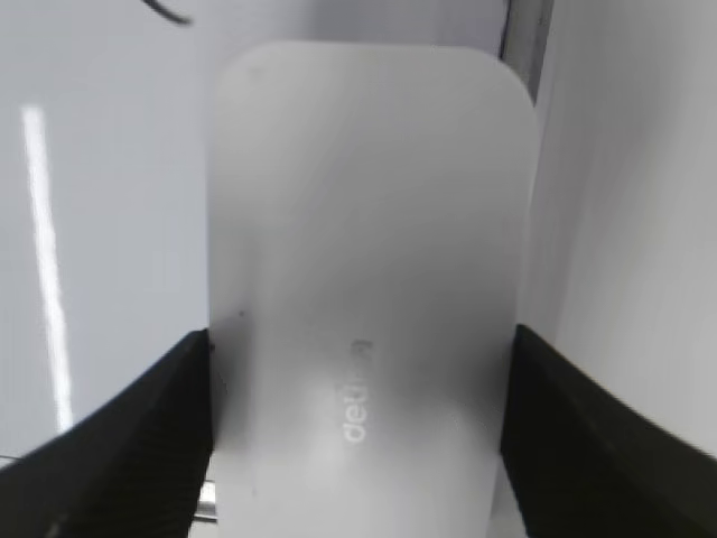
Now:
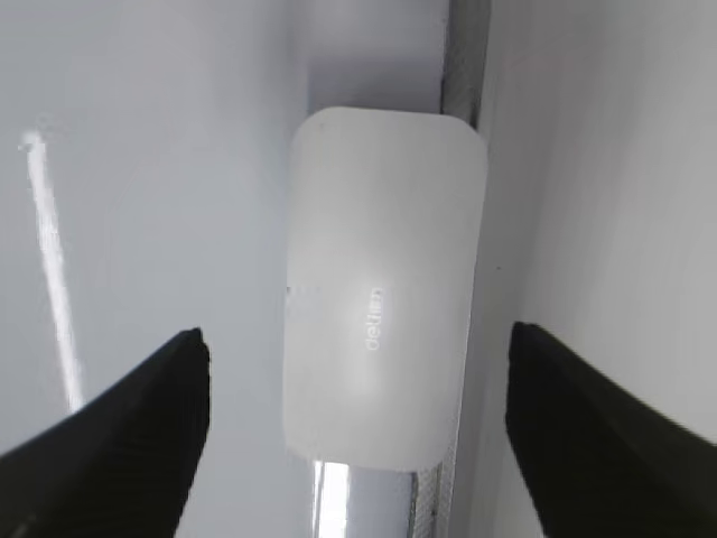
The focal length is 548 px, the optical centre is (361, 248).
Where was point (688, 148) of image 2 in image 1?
out of view
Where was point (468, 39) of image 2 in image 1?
out of view
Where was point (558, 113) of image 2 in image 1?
out of view
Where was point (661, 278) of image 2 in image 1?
out of view
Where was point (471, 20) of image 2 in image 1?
out of view
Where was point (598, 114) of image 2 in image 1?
out of view
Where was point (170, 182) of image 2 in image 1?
out of view
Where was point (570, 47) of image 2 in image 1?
out of view
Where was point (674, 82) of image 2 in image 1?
out of view
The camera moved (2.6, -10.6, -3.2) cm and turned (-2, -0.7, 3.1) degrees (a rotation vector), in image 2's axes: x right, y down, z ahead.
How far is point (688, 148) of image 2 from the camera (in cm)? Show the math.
Match in image 1: out of view, so can't triangulate
Depth by eye ≈ 19.2 cm
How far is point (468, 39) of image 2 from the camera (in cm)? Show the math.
Match in image 1: out of view, so can't triangulate
Depth by eye ≈ 18.4 cm
